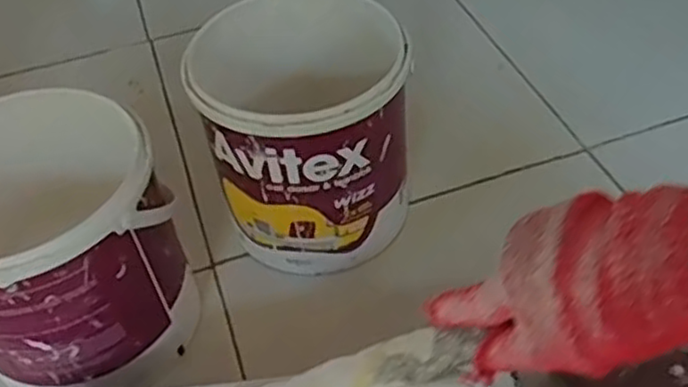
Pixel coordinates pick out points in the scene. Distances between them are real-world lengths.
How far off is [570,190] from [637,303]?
0.425 m

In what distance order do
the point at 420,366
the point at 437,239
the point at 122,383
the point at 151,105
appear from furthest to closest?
the point at 151,105 → the point at 437,239 → the point at 122,383 → the point at 420,366

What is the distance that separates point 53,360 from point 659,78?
1.333m

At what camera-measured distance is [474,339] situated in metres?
0.385

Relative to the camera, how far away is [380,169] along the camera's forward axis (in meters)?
0.592

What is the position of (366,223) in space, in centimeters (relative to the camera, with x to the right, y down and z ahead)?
(2.0, 2.7, 62.1)

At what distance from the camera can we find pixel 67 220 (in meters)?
0.663

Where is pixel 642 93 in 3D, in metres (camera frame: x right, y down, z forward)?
(0.648, -0.216, 1.522)

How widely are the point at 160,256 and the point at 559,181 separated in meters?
0.401

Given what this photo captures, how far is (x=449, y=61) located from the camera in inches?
36.00

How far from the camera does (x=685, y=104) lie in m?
1.495

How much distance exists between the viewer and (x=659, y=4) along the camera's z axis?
50.50 inches

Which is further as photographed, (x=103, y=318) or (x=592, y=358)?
(x=103, y=318)

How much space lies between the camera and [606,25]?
4.627 feet

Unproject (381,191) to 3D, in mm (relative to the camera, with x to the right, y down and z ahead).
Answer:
(33, -2, 611)

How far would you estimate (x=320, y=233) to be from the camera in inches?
24.17

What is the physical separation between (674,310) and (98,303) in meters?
0.372

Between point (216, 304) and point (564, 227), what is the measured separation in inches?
15.42

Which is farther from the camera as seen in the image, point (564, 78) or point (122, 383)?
point (564, 78)

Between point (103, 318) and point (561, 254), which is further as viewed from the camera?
point (103, 318)

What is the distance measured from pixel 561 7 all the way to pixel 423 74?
0.604 meters

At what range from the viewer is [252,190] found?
0.588 m

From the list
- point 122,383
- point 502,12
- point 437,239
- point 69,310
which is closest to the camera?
point 69,310
